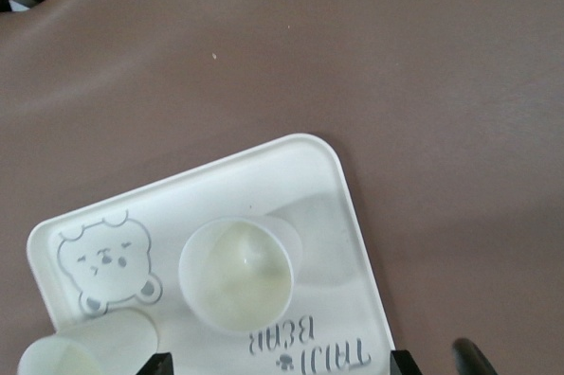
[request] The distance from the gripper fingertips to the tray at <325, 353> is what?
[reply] Straight-line range from the fingertips to the tray at <325, 353>: 16.4 cm.
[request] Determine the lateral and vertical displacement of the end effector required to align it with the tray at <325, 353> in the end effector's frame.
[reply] Aligning the claw with the tray at <325, 353> in the tool frame takes 2.9 cm to the right and 7.1 cm down.
